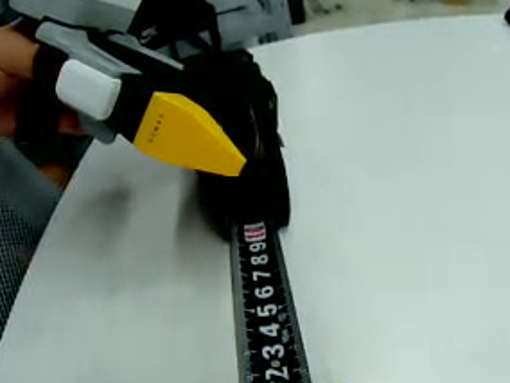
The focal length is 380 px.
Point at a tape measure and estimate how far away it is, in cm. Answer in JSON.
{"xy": [273, 364], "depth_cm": 12.0}
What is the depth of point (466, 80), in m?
0.321
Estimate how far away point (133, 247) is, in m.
0.216
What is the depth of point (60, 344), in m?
0.164
